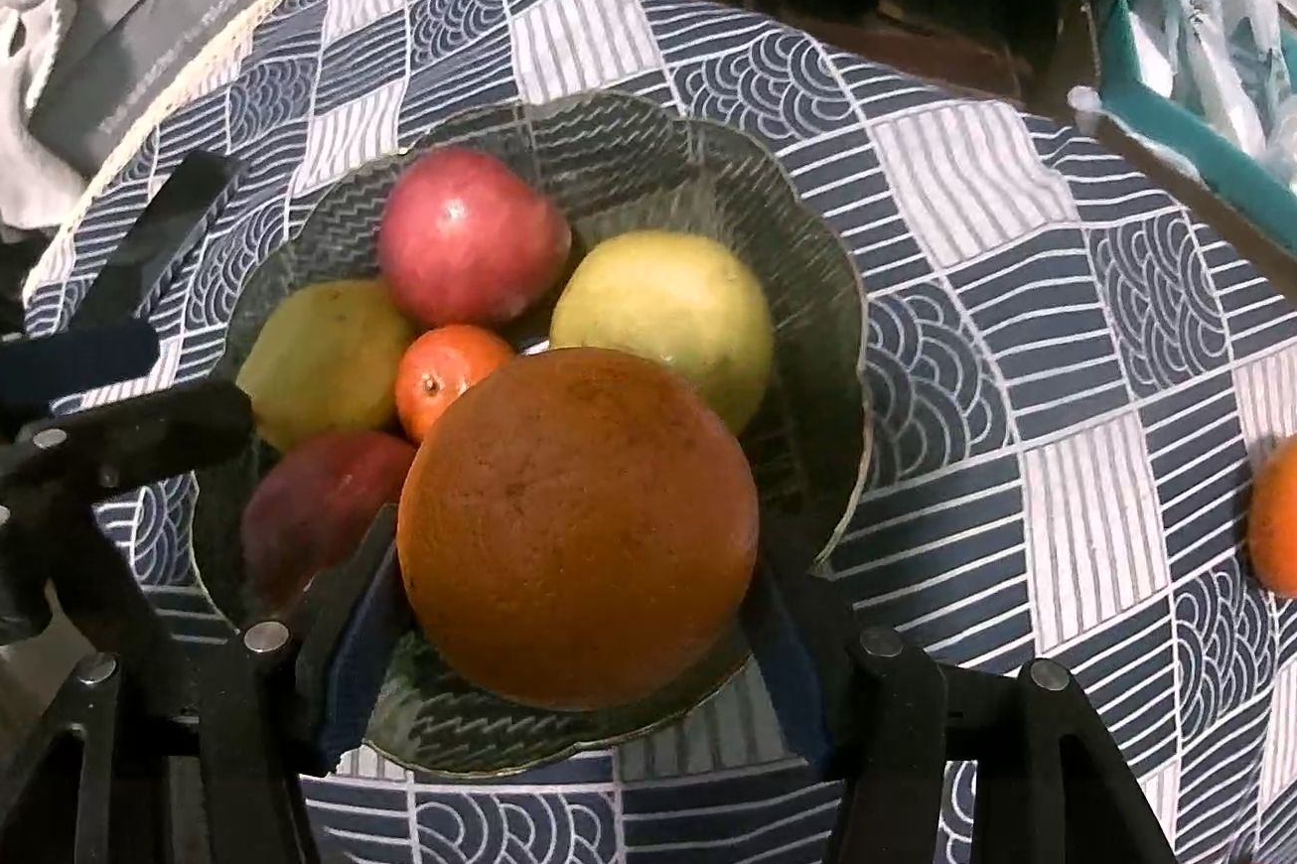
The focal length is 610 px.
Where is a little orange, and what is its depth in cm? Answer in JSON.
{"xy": [445, 361], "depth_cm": 19.6}
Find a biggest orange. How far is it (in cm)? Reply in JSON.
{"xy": [577, 513], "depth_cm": 8.0}
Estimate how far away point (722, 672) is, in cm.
11.5
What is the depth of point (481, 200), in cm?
19.9
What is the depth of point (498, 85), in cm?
29.6
